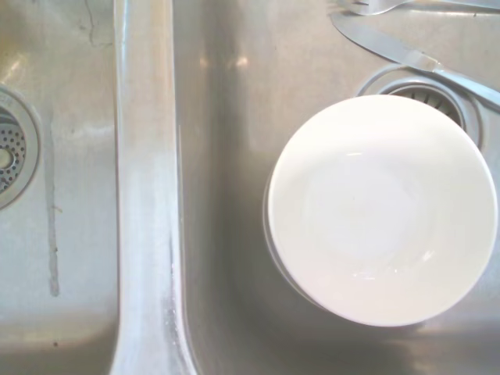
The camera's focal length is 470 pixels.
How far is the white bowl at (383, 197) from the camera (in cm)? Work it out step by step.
True size: about 15.5 cm
Edges: (382, 95), (382, 325)
Size in the image = 325 - 95 = 230 px
Depth = focal length * true size / size in the image = 470 * 15.5 / 230 = 31.7 cm
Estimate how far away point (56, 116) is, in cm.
44.3
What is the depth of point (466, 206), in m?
0.33
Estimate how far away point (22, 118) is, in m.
0.44
